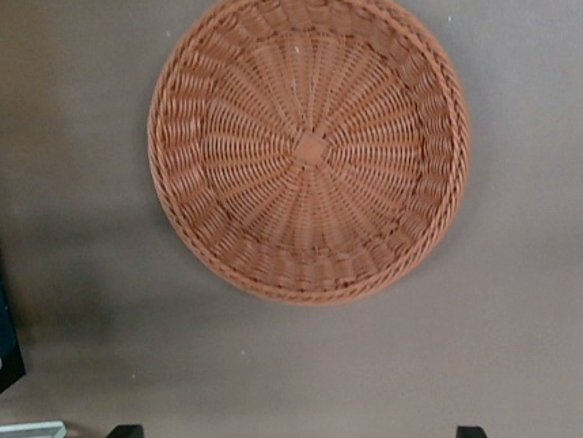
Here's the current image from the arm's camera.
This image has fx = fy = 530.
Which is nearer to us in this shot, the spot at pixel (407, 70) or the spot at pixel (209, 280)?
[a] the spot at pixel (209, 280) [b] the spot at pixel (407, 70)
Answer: b
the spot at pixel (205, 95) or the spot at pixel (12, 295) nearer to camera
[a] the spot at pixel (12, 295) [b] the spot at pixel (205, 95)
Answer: b
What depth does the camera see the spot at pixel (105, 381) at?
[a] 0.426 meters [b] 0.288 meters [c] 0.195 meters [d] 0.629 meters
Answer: d
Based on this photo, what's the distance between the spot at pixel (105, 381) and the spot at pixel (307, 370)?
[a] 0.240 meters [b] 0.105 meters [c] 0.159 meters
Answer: a
